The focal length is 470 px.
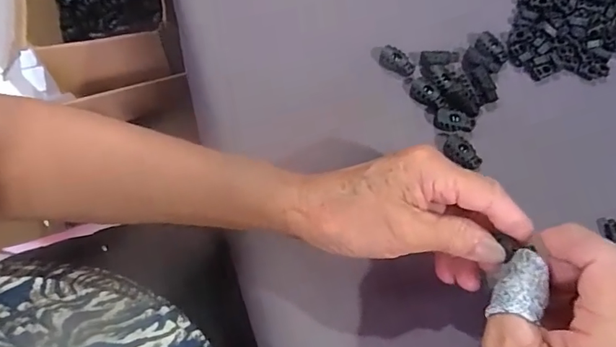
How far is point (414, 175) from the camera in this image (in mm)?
256

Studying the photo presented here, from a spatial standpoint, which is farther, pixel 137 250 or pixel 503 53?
pixel 137 250

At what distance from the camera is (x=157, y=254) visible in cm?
50.3

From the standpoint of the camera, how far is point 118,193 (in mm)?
281

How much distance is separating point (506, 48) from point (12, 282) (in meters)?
0.393

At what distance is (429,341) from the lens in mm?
291

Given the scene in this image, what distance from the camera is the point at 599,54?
369 millimetres

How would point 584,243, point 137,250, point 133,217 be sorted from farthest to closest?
point 137,250 → point 133,217 → point 584,243

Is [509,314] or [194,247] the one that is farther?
[194,247]

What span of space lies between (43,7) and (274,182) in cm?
101.1

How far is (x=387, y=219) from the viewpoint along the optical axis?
0.253 meters

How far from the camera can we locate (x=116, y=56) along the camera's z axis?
736 mm

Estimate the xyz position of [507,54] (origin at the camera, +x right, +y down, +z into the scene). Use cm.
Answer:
(15.6, -9.4, 36.8)

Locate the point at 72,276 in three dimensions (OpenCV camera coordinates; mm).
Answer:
(-164, 72, 326)

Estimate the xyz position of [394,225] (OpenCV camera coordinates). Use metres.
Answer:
(0.047, 0.028, 0.253)

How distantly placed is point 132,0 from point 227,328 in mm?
623

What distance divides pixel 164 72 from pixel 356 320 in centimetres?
58.8

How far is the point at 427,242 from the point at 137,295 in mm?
201

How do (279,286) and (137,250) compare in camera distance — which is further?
(137,250)

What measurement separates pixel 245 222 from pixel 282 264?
4.4 centimetres

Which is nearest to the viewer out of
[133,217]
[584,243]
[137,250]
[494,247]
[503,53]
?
[584,243]

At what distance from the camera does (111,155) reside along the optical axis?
11.08 inches

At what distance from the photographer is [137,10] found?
2.744 feet
